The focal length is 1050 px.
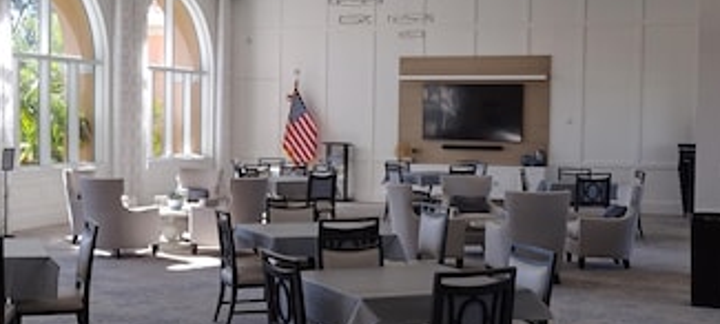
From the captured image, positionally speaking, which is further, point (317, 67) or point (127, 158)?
point (317, 67)

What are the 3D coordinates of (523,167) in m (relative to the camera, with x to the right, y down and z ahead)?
(2.61, 0.09, 16.90)

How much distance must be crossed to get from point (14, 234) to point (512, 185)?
335 inches

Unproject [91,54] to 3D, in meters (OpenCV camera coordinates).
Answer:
(-3.99, -1.60, 15.39)

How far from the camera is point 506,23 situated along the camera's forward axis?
18.0 m

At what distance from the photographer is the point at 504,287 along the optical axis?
489cm

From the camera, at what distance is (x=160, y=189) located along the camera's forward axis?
17.3 m

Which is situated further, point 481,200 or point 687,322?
point 481,200

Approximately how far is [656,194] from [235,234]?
10938 mm

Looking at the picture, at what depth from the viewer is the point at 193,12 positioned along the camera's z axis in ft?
61.2

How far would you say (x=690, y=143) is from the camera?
674 inches

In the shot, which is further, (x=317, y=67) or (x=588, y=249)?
(x=317, y=67)

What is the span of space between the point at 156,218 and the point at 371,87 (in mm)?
8293

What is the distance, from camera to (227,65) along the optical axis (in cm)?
1941

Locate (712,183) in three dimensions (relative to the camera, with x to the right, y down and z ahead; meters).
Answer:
(3.03, 0.18, 9.20)

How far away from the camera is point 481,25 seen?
59.7 ft

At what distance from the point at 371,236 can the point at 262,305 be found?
6.46 ft

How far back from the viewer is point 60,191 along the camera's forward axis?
1454 centimetres

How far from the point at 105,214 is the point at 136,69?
536 cm

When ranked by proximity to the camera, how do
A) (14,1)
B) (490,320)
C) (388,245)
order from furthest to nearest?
(14,1) > (388,245) > (490,320)

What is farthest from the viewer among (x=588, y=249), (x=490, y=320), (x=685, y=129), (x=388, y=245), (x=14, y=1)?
(x=685, y=129)

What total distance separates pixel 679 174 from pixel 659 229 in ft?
7.92

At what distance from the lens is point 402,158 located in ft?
61.4
